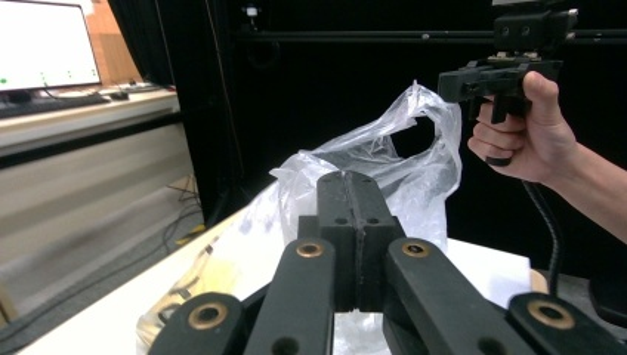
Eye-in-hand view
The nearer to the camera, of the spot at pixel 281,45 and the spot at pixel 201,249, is the spot at pixel 201,249.
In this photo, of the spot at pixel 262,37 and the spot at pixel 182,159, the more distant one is the spot at pixel 182,159.
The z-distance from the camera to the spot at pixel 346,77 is 1.37 metres.
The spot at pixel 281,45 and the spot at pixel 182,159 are 0.98 metres apart.
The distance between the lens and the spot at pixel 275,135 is 1.67 metres.
